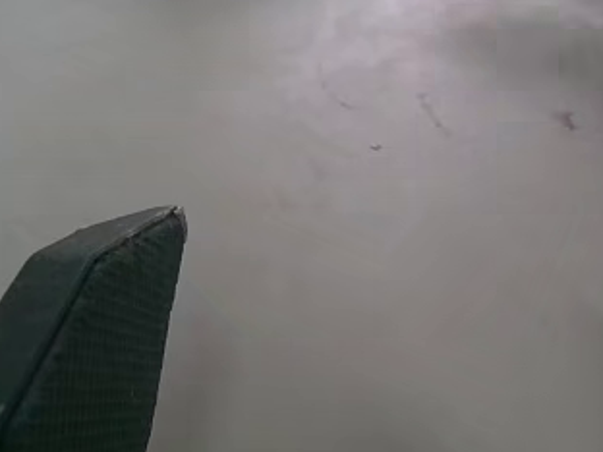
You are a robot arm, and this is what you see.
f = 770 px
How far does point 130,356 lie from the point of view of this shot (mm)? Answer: Around 85 mm.
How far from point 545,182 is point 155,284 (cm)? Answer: ~10.7 cm
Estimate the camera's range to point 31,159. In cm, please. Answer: Point 31,159 sits about 17.8 cm away.
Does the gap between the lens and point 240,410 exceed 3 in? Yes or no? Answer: yes
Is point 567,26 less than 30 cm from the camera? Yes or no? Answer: yes
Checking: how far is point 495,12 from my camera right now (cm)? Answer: 23.7 cm, roughly.
